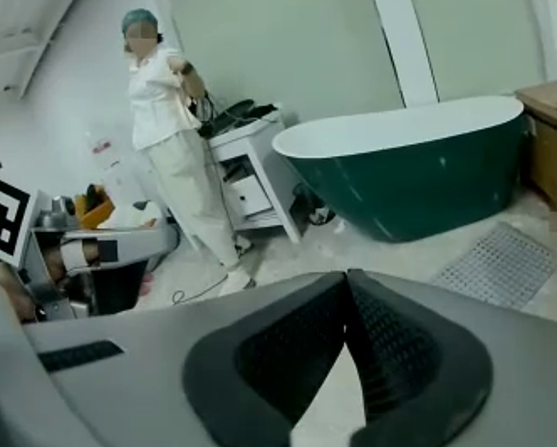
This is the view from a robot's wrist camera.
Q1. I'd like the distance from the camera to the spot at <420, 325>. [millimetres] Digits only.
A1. 68

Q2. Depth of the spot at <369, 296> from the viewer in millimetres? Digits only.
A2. 92

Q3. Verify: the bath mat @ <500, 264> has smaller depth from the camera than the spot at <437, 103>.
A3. yes

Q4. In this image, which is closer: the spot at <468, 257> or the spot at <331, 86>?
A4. spot at <468, 257>

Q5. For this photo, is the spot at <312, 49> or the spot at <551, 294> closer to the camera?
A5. spot at <551, 294>

